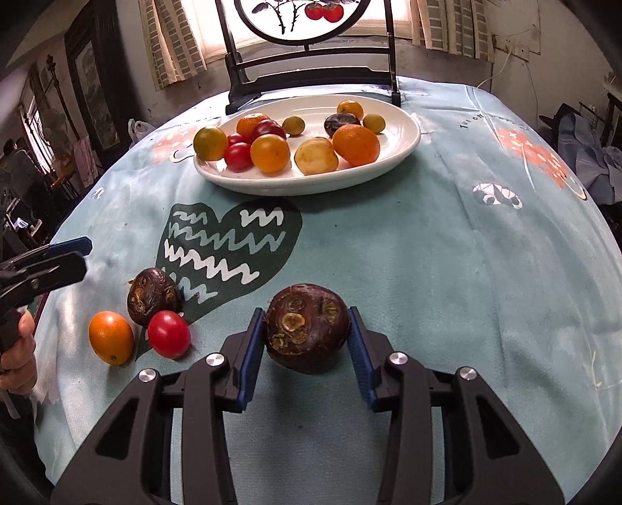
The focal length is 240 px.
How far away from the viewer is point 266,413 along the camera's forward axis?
0.103m

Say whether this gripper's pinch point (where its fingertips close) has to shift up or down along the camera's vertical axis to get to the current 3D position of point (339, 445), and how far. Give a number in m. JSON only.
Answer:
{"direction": "down", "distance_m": 0.056}

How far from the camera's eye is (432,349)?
0.357 feet

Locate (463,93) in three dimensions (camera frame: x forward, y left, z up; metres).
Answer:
(0.385, -0.375, 0.386)

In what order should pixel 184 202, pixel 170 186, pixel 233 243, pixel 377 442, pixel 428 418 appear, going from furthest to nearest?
pixel 170 186
pixel 184 202
pixel 233 243
pixel 377 442
pixel 428 418

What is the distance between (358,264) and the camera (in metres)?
0.151

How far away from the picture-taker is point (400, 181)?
0.199 m

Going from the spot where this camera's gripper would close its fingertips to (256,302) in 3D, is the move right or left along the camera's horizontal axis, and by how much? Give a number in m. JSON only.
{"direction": "left", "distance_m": 0.034}

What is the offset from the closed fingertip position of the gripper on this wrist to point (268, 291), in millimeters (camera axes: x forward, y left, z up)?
(23, 27, 12)

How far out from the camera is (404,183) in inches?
7.74

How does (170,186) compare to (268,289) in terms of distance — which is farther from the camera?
(170,186)

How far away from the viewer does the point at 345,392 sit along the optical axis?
105 millimetres

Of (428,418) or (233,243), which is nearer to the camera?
(428,418)

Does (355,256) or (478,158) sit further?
(478,158)

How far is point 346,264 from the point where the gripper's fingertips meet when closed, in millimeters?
45

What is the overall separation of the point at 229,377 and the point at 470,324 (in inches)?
5.04

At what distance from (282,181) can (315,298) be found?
9.3 cm

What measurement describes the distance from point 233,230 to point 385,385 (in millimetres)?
164

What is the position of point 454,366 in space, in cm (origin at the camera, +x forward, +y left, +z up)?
(10.0, -7.8, -6.0)

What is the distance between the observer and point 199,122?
0.431 meters

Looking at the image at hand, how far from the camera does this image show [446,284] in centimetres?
13.1

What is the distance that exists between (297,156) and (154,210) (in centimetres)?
18.2

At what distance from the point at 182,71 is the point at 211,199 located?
119.0cm

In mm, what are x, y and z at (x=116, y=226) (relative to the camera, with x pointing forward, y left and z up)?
(240, 252, 36)

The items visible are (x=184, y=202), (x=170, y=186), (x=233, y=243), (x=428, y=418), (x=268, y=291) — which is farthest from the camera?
(x=170, y=186)

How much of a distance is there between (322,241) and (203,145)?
167mm

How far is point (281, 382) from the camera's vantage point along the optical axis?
0.114m
